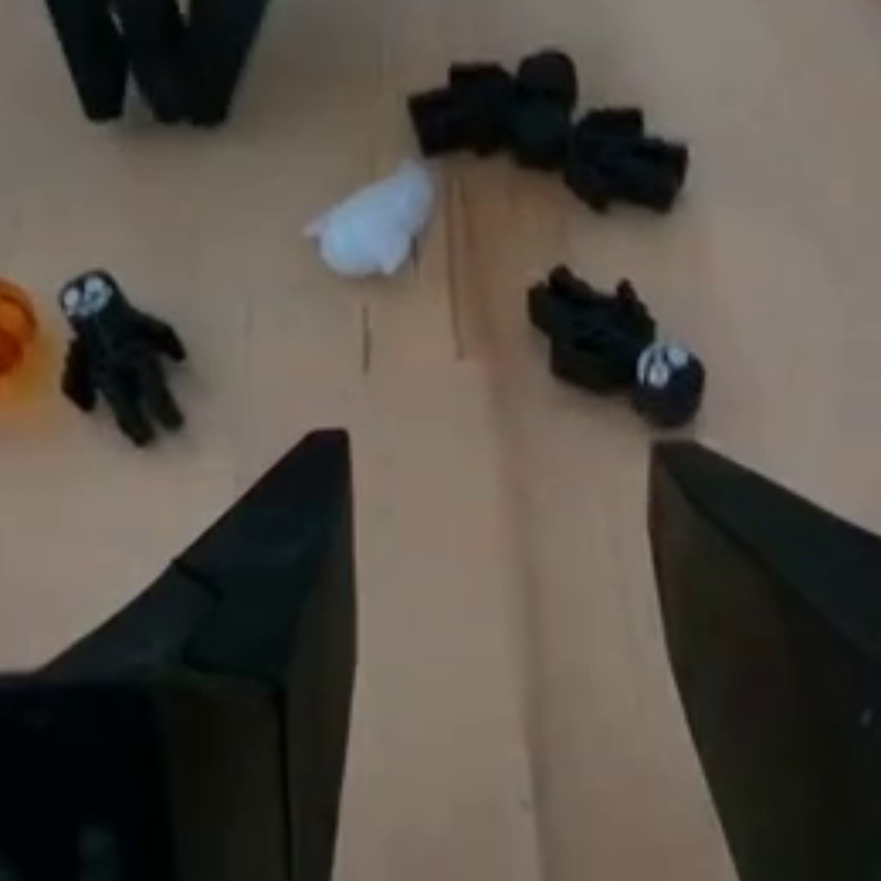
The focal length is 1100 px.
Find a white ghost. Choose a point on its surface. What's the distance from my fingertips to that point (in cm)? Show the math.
Where the fingertips would meet: pixel (560, 501), depth: about 11.0 cm
White ghost: pixel (364, 232), depth: about 19.7 cm
Forward = object depth - fingertip depth = 19.7 - 11.0 = 8.7 cm
Right of the fingertips: about -2.7 cm
Down from the fingertips: about -3.3 cm
Distance = sqrt(forward^2 + right^2 + down^2) = sqrt(8.7^2 + (-2.7)^2 + (-3.3)^2) = 9.7 cm
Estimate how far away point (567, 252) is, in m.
0.204
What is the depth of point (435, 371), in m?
0.193
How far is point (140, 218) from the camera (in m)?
0.220
